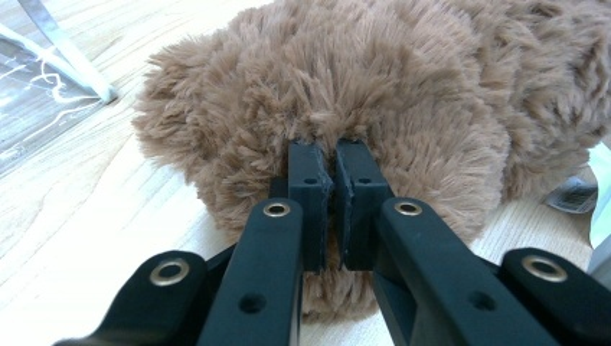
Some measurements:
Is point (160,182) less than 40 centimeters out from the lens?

Yes

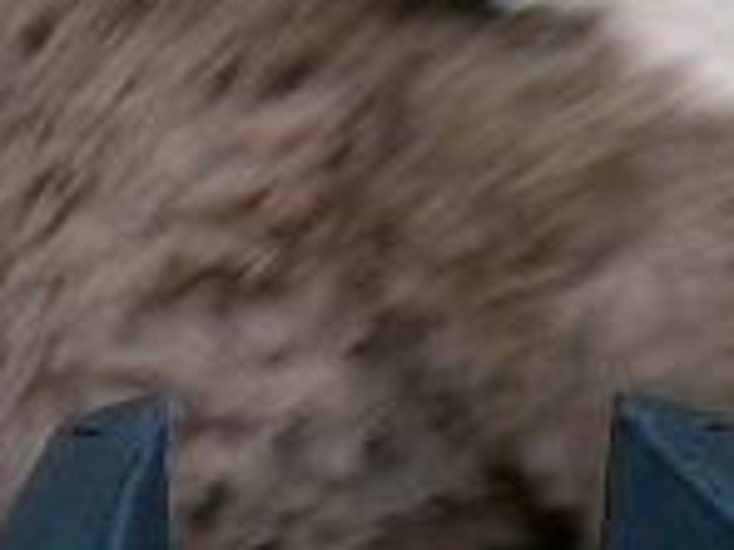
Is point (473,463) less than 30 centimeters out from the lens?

Yes

